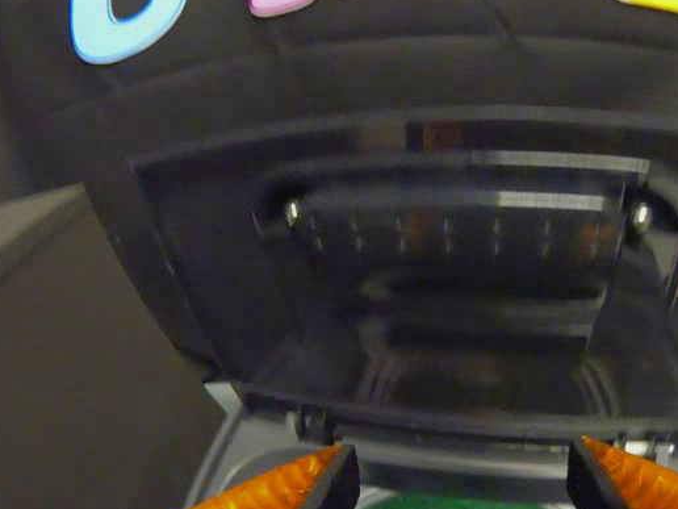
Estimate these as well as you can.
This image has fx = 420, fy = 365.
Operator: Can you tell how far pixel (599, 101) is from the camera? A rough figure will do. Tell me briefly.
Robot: Approximately 48 centimetres.
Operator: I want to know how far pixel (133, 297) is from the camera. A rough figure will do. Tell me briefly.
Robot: Around 30 centimetres.
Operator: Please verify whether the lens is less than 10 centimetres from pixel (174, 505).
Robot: no
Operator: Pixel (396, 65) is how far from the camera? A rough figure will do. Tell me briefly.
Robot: Maybe 55 centimetres.
